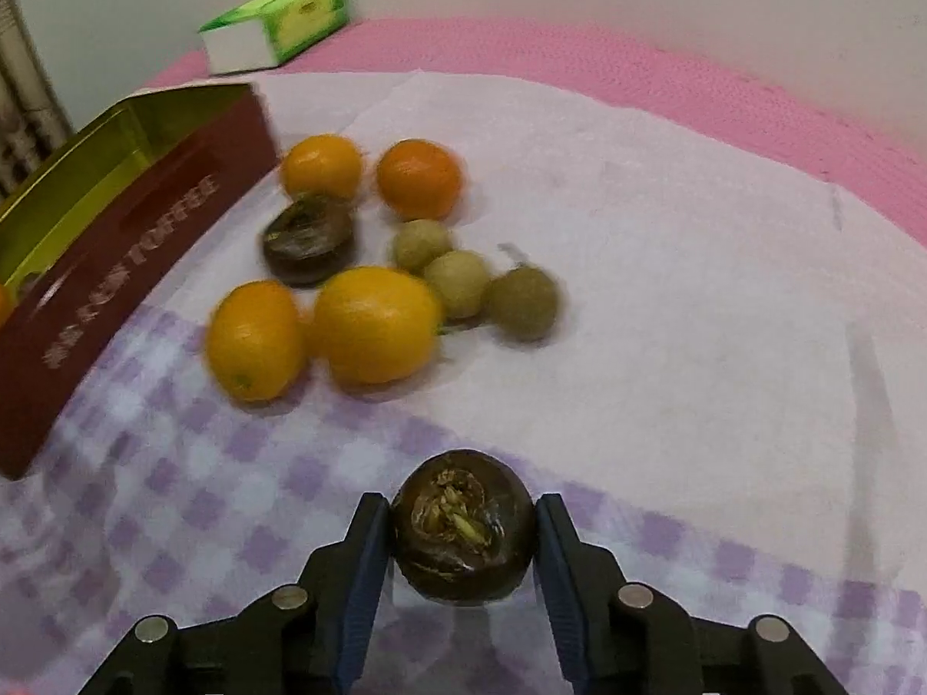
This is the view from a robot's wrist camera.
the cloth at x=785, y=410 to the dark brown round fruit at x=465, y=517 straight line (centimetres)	12.4
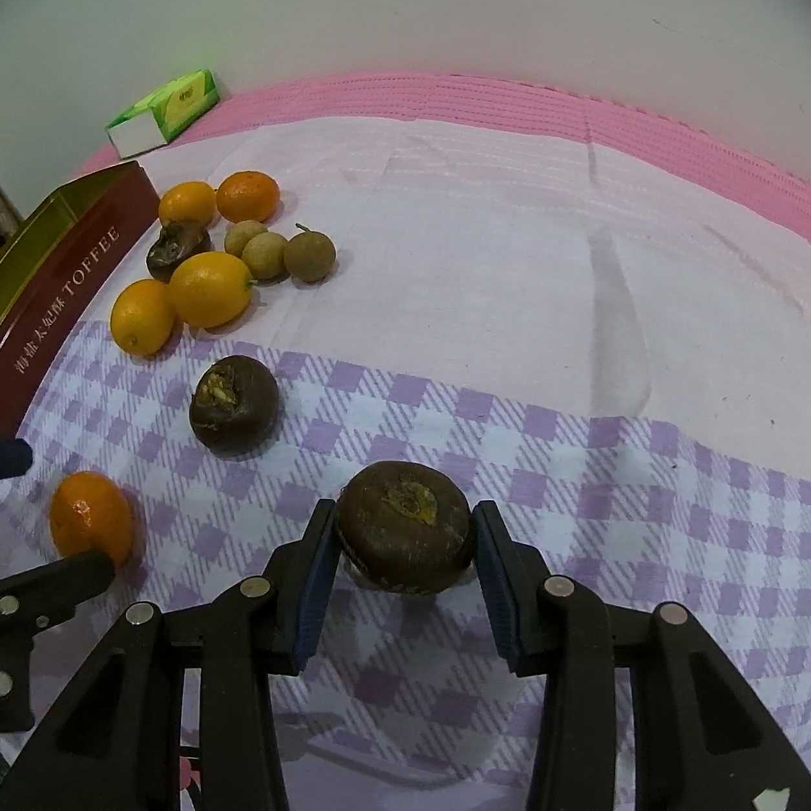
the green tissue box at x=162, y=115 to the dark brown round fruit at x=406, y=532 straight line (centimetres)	51.8
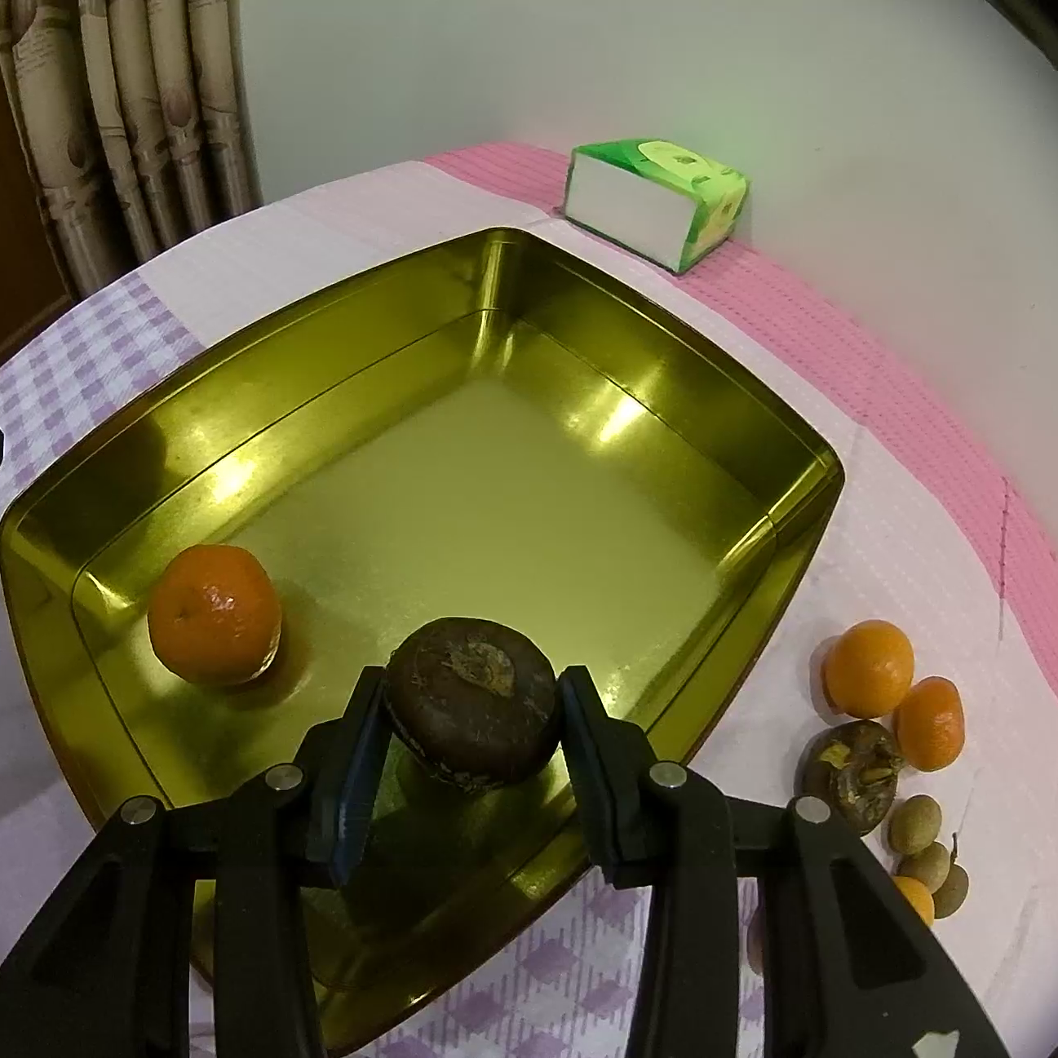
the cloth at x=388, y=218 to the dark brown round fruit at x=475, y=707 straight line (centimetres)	31.4
